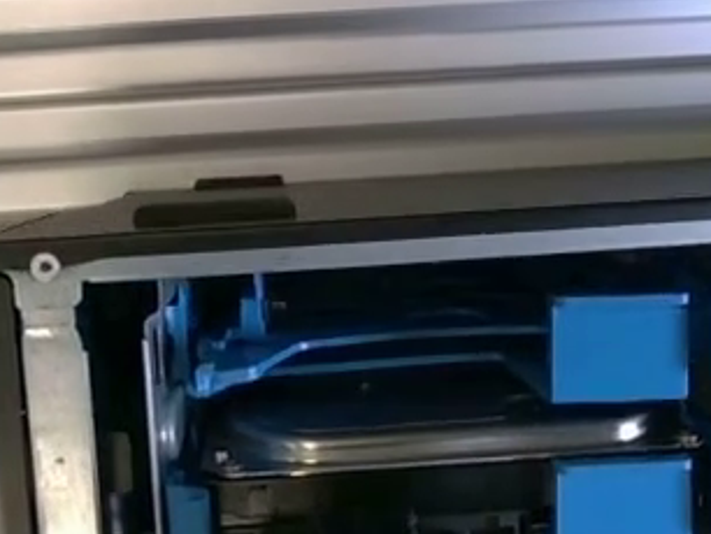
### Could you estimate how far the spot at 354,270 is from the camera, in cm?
21.6 centimeters

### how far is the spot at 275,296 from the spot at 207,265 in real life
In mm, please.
56 millimeters

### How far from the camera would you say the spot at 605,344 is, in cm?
17.7 centimeters

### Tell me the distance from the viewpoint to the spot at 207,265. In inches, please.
6.1 inches

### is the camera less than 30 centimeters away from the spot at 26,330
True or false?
true

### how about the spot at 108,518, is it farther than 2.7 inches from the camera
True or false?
true

